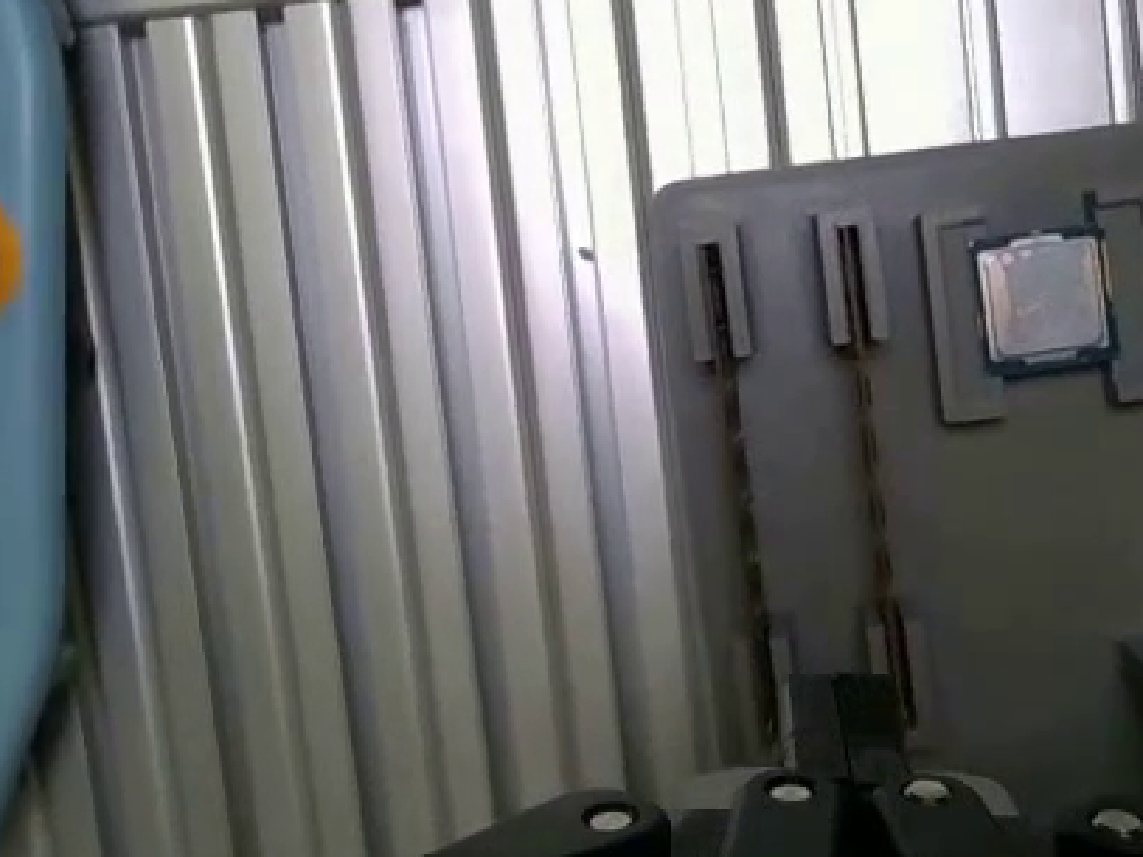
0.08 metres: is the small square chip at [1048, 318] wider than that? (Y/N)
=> N
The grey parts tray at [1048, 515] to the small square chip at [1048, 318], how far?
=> Estimated: 0.056 metres.
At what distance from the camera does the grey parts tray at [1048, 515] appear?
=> Looks like 0.310 metres.
